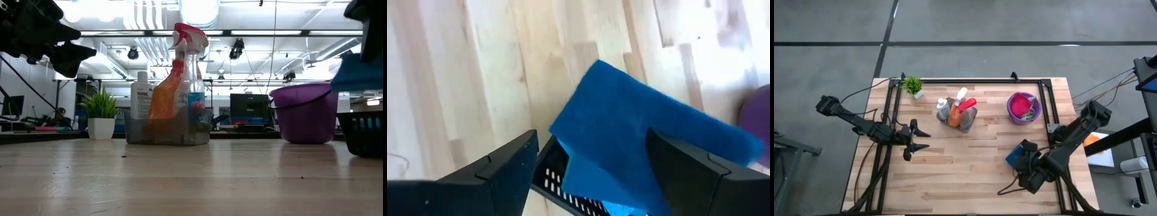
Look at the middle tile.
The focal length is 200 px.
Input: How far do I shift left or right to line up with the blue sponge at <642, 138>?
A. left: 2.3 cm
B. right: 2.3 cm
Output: B
